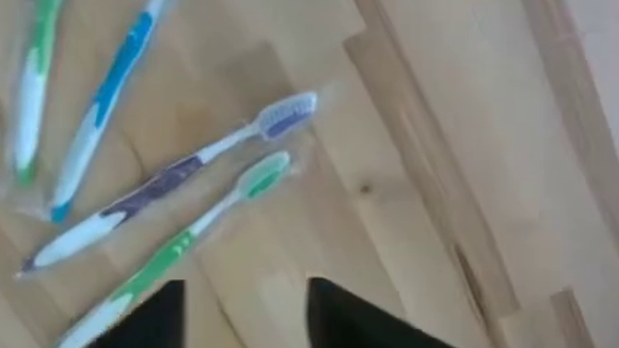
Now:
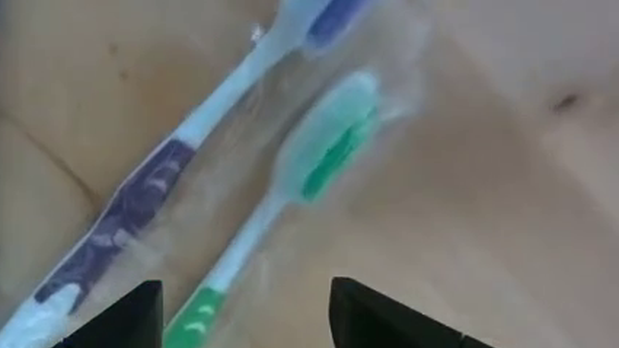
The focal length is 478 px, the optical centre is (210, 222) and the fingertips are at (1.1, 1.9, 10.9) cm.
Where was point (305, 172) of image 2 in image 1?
[251, 186]
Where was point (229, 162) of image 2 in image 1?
[217, 173]
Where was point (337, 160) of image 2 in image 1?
[266, 186]
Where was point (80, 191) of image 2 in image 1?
[138, 164]
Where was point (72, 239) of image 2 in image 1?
[127, 189]
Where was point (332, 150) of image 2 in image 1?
[264, 180]
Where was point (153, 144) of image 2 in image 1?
[184, 154]
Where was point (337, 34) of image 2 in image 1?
[278, 135]
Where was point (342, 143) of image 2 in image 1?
[268, 178]
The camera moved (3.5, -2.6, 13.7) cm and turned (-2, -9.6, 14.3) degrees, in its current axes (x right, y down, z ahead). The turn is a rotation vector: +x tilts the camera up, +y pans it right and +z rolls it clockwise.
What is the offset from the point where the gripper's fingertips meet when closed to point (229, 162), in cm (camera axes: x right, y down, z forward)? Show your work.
In image 1: (217, 173)
Lens distortion: small
Without the rotation = (217, 173) rotated by (2, 9.6, -14.3) degrees = (283, 145)
Parallax in x = 283 - 229 = 54 px
Pixels from centre = 283 - 210 = 73 px
Depth = (focal length * move right - pixels from centre * move ahead) / parallax = (478 * 3.5 - 73 * 13.7) / 54 = (1673 - 1000.1) / 54 = 672.9 / 54 = 12.5 cm
Right of the camera = (x - centre x) * depth / focal length = (229 - 210) * 12.5 / 478 = 0.5 cm
Down from the camera = (y - centre y) * depth / focal length = (162 - 222) * 12.5 / 478 = -1.6 cm
From the fingertips = (right, down, depth) - fingertips = (0.5, -1.6, 12.5) - (1.1, 1.9, 10.9) = (-0.6, -3.5, 1.6) cm
Between the fingers? no
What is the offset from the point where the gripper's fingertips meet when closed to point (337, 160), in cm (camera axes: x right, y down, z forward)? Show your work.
In image 1: (266, 186)
Lens distortion: small, but the point shifts too little to triangulate reliably
Estimated depth ~ 11.7 cm
Right of the camera = (x - centre x) * depth / focal length = (337 - 210) * 11.7 / 478 = 3.1 cm
Down from the camera = (y - centre y) * depth / focal length = (160 - 222) * 11.7 / 478 = -1.5 cm
From the fingertips = (right, down, depth) - fingertips = (3.1, -1.5, 11.7) - (1.1, 1.9, 10.9) = (2.0, -3.4, 0.8) cm
Between the fingers? no
